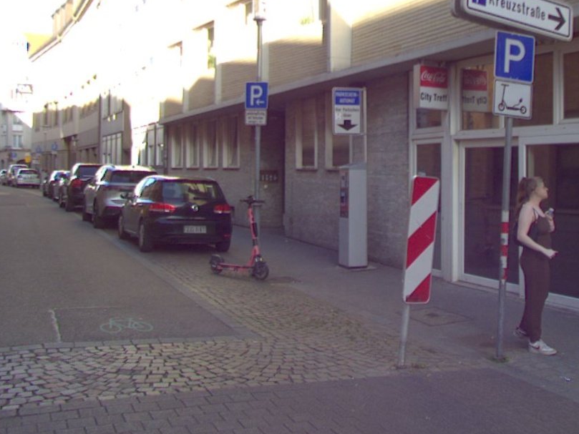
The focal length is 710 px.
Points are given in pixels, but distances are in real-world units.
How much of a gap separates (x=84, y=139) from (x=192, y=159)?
26.6 m

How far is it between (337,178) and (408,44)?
3.87 m

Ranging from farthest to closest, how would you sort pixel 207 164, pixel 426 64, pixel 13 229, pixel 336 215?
1. pixel 207 164
2. pixel 13 229
3. pixel 336 215
4. pixel 426 64

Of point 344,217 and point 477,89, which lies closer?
point 477,89

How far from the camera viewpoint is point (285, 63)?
15.0 meters

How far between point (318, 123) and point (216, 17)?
19.4ft

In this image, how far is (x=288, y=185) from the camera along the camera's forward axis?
1874 cm

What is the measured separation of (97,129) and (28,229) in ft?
85.9

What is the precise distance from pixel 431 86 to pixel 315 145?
548 cm

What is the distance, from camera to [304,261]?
12.8 metres

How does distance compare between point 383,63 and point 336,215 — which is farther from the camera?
point 336,215

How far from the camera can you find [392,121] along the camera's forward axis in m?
11.4

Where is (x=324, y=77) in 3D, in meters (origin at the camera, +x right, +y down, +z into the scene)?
(0.64, -2.42, 12.57)

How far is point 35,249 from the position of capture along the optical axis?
44.8 ft

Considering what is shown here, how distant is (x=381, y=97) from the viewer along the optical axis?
11686 millimetres

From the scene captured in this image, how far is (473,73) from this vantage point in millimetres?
9969

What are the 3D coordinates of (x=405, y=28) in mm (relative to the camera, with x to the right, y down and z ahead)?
(1788, -2816, 10660)

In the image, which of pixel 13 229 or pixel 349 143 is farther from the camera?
pixel 13 229

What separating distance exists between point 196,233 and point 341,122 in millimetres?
3447

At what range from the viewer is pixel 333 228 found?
13.9 metres

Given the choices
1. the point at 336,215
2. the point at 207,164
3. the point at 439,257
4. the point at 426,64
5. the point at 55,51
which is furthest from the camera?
the point at 55,51

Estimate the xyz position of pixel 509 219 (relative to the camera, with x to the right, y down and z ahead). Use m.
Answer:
(1.92, 0.02, 6.13)

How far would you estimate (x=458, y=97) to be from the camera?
9.83m
